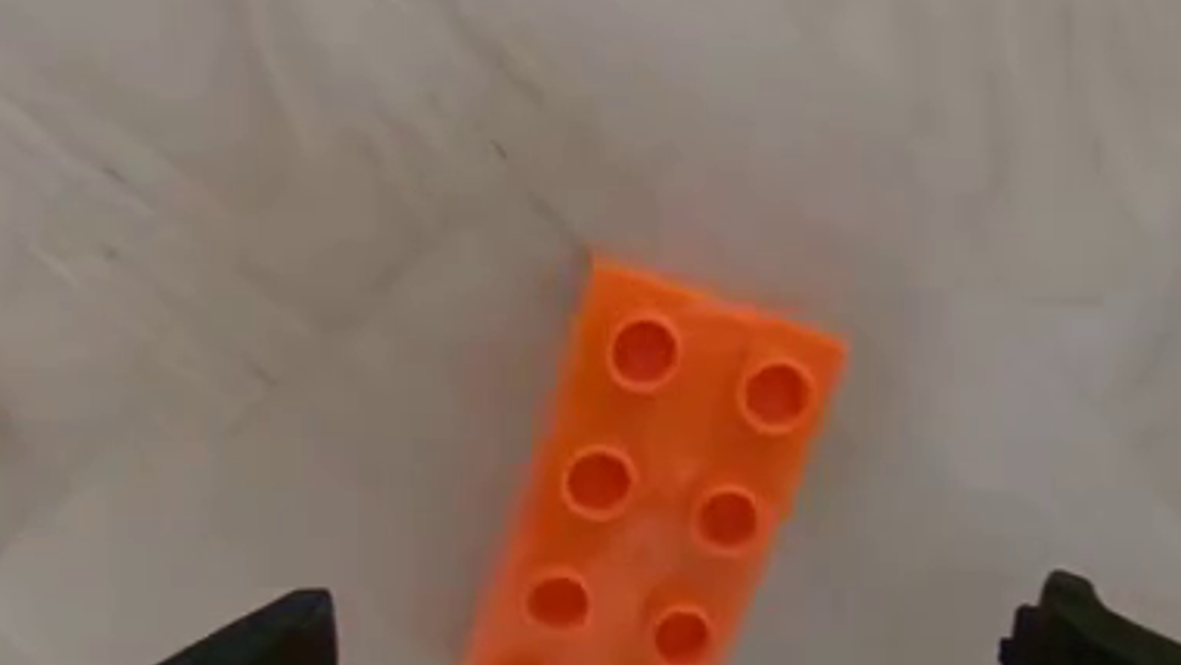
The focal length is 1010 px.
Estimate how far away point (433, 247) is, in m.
0.125
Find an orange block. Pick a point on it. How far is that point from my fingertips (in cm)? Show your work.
Where the fingertips would meet: pixel (660, 628), depth ≈ 10.9 cm
Orange block: pixel (647, 564), depth ≈ 11.8 cm
Ahead = object depth - fingertip depth = 11.8 - 10.9 = 0.9 cm
Right of the fingertips ≈ -0.1 cm
Down from the fingertips ≈ -0.6 cm
Distance = sqrt(ahead^2 + right^2 + down^2) = sqrt(0.9^2 + (-0.1)^2 + (-0.6)^2) = 1.1 cm
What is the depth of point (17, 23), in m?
0.117
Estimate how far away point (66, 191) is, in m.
0.122
